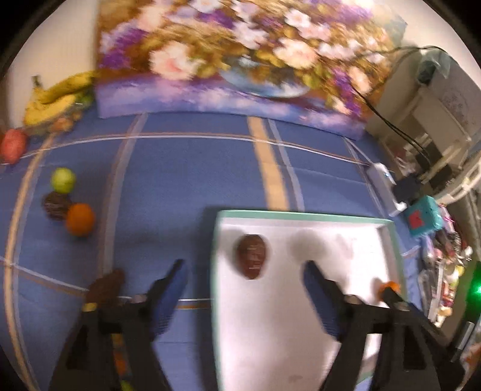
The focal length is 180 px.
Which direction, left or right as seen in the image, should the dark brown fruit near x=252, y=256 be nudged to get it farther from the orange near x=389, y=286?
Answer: Left.
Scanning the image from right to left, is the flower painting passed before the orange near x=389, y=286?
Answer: No.
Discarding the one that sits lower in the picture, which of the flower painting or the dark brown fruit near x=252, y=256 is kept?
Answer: The flower painting.
